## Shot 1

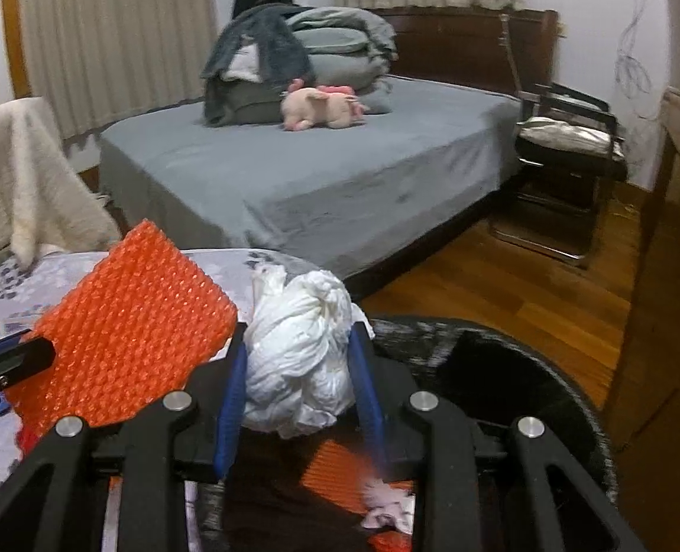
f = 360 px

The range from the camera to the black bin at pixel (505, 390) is 327 mm.
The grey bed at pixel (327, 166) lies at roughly 894 mm from the camera.
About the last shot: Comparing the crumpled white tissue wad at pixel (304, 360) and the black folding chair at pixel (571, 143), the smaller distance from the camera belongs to the crumpled white tissue wad.
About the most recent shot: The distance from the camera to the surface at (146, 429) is 65 mm.
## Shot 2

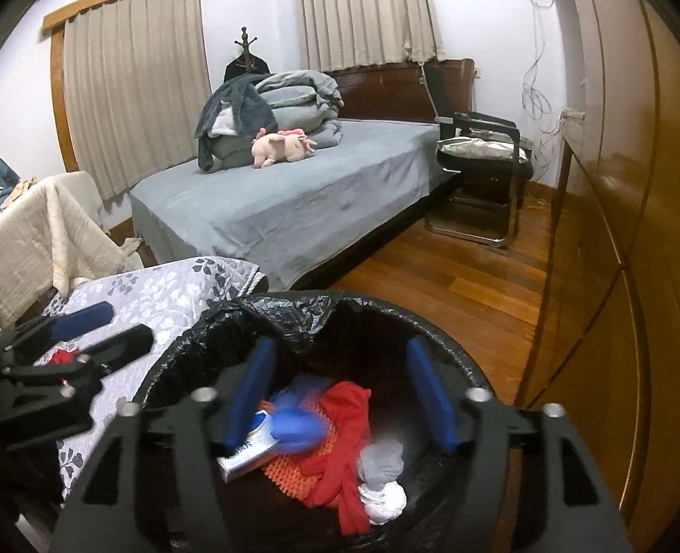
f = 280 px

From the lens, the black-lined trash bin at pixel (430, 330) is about 263 mm away.
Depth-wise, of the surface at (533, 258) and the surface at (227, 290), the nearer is the surface at (227, 290).
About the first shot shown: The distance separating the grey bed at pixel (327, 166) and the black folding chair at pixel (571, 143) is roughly 930 mm.
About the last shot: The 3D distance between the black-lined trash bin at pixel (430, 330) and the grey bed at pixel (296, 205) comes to 709 mm.
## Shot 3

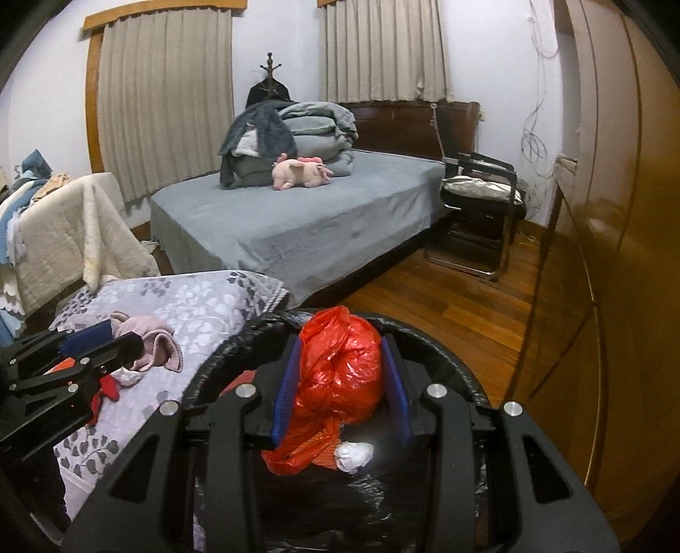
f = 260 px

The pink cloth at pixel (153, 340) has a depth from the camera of 140 mm.
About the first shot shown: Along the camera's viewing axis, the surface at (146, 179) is 1067 mm out.
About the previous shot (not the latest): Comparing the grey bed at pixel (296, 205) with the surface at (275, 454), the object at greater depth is the grey bed at pixel (296, 205).
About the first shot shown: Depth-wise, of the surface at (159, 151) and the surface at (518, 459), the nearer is the surface at (518, 459).
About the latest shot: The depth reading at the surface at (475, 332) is 1008 mm.
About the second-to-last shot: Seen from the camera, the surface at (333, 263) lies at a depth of 1084 mm.
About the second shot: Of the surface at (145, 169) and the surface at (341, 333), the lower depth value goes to the surface at (341, 333).
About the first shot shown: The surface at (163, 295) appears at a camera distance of 185 mm.
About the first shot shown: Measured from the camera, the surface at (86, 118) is 1862 mm away.
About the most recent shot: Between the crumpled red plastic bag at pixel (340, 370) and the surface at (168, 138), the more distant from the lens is the surface at (168, 138).
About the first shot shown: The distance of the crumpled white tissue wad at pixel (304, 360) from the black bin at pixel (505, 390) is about 300 mm.
